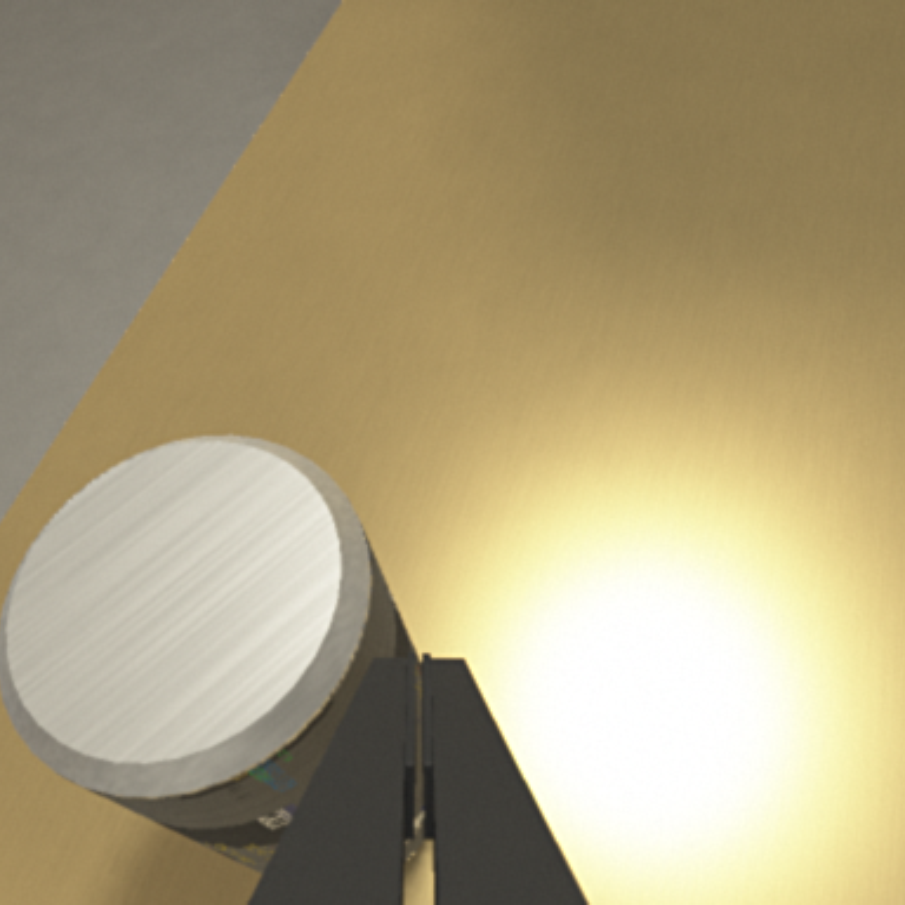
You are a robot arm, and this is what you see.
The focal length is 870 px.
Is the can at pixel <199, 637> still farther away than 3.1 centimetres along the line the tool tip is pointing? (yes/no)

No

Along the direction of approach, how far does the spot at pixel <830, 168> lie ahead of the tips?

Still 25.7 centimetres.

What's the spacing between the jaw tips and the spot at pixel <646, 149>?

Roughly 30.9 centimetres.

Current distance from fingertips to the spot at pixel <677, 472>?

18.4 centimetres from the fingertips.

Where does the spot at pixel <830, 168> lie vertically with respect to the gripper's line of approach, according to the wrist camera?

Shift 7.3 centimetres up to line up.

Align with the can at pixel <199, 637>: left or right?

Pretty sure it's left.

